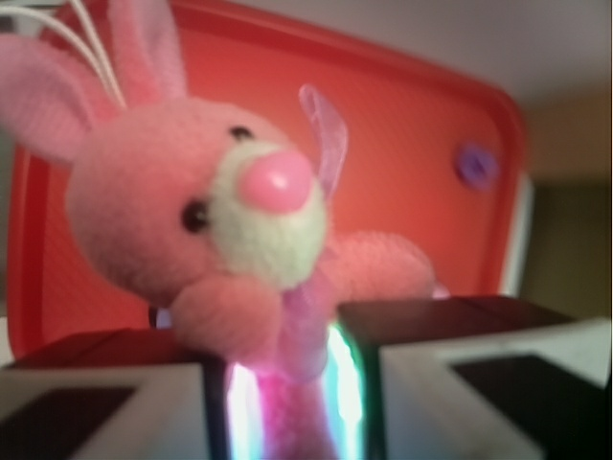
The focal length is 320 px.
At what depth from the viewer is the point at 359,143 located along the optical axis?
0.816 ft

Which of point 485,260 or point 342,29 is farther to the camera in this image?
point 485,260

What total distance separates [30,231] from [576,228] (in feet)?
1.483

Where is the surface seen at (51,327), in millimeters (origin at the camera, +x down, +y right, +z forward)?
(64, -165, 205)

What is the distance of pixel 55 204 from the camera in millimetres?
198

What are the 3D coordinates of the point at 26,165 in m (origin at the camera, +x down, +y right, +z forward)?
(-0.043, -0.166, 0.185)

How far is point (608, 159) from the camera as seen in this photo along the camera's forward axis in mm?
215

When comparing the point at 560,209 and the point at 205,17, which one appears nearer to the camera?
the point at 205,17

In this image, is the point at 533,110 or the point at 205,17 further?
the point at 533,110

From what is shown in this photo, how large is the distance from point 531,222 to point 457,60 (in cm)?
18.0

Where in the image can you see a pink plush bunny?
[192, 201]

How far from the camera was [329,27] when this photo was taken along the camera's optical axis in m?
0.226

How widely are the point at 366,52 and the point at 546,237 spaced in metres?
0.257

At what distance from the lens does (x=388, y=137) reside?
25.5 cm

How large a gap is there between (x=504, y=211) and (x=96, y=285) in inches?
13.68

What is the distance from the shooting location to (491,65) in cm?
25.8

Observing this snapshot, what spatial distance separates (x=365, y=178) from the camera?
0.254 m

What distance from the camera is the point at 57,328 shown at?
0.676 ft
